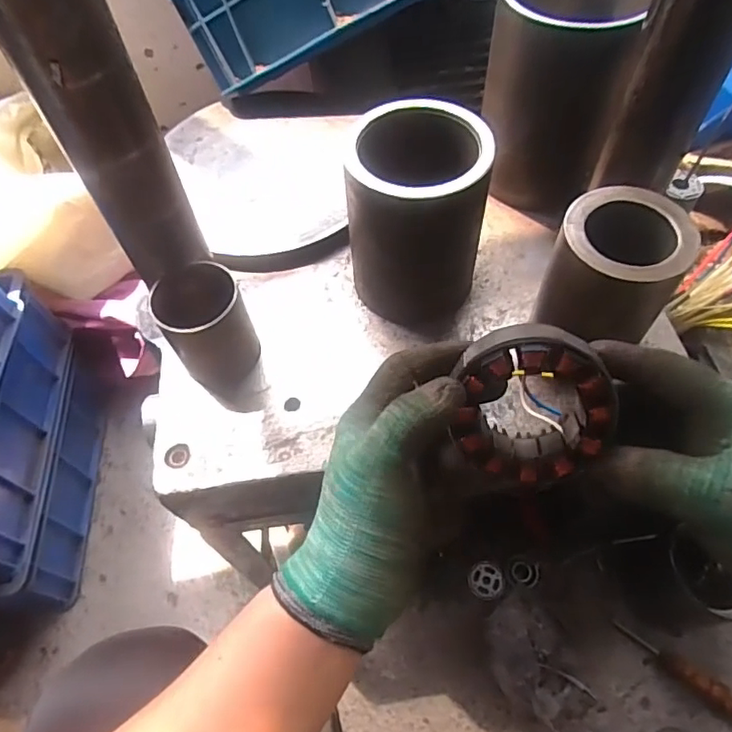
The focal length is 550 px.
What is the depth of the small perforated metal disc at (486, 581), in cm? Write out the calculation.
Opposite edges: (486, 561), (486, 601)
Actual span ≈ 5.9 cm
Span in the image = 601 - 561 = 40 px
Depth = focal length × actual span / span in the image = 550 × 5.9 / 40 = 81.1 cm
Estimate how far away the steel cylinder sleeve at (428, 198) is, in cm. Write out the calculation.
Opposite edges: (431, 98), (392, 323)
Actual span ≈ 19.5 cm
Span in the image = √((431 - 392)² + (323 - 98)²) = 228 px
Depth = focal length × actual span / span in the image = 550 × 19.5 / 228 = 47.0 cm
